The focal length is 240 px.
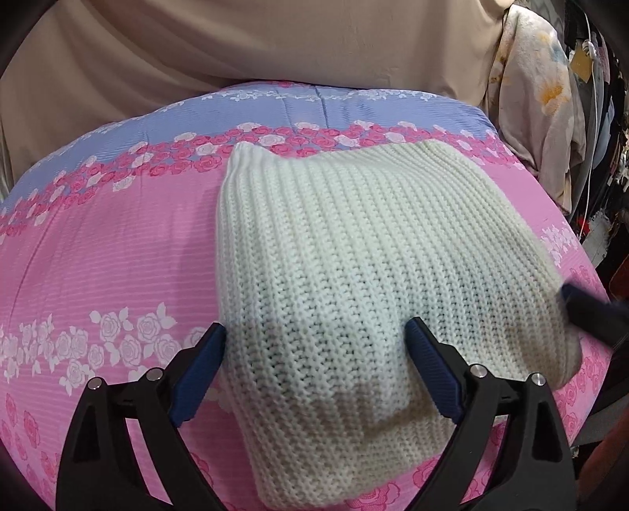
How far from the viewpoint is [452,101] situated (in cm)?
42.1

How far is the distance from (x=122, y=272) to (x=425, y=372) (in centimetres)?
21.9

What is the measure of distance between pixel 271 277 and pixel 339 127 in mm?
306

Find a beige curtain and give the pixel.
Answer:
[236,59]

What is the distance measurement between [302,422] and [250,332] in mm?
45

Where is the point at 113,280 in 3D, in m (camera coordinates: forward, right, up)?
(0.147, -0.166, -0.017)

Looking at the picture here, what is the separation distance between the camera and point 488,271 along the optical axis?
0.111m

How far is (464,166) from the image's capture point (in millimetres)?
172

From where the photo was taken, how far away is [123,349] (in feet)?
0.391

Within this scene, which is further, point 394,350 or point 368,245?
point 368,245

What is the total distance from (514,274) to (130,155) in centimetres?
45.6

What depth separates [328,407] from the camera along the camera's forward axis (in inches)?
3.31

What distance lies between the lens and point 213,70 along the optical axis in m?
0.383

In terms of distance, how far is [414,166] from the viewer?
17.4 cm

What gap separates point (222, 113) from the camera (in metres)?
0.321

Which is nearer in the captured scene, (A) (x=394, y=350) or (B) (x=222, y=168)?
(A) (x=394, y=350)

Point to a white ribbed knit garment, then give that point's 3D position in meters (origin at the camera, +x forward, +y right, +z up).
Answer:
[334, 256], at (0.113, 0.010, 0.002)

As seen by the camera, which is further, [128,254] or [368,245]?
[128,254]

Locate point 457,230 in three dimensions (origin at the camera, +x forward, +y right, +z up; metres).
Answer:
(0.128, 0.089, 0.018)
